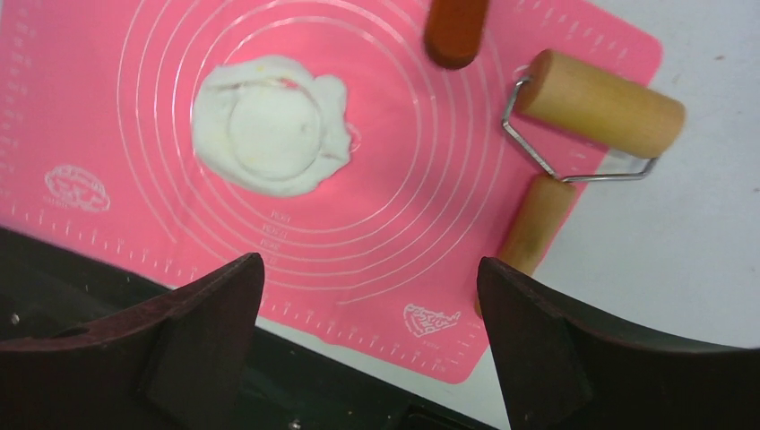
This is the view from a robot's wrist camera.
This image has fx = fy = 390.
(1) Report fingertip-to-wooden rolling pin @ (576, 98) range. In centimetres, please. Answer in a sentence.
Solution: From the end effector fingertips to the wooden rolling pin @ (576, 98) it is 16.7 centimetres.
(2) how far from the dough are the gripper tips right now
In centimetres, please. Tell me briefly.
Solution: Distance from the fingertips to the dough: 15.0 centimetres.
